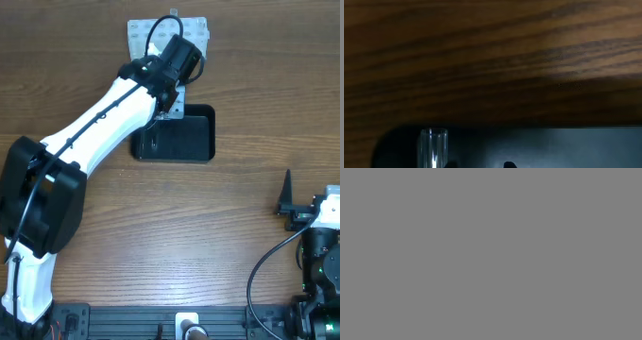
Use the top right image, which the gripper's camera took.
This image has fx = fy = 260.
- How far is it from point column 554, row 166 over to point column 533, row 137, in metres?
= 0.023
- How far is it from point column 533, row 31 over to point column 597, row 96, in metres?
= 0.057
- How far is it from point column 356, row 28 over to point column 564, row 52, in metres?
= 0.136
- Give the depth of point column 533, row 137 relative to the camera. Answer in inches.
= 6.4
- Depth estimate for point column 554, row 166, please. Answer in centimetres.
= 16.2
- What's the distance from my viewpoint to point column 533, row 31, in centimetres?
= 16.2
